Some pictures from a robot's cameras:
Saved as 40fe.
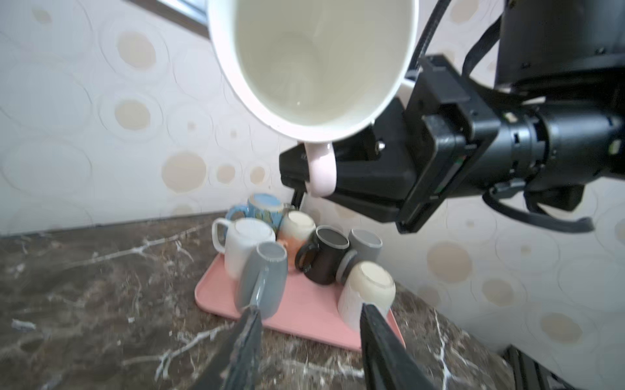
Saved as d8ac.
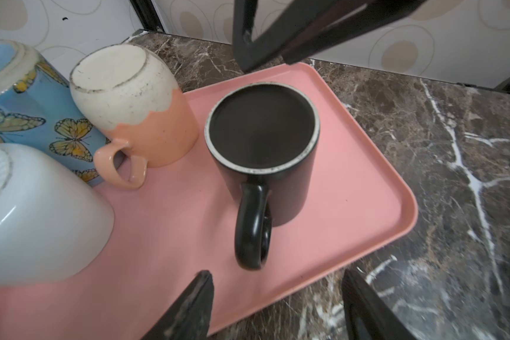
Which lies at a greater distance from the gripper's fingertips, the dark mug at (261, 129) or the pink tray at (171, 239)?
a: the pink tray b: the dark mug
a: the pink tray
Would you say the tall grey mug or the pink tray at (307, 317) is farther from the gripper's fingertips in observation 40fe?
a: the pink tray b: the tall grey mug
a: the pink tray
